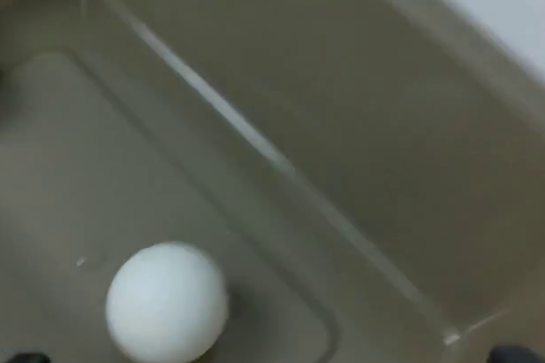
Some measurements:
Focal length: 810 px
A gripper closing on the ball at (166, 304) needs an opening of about 43 mm.
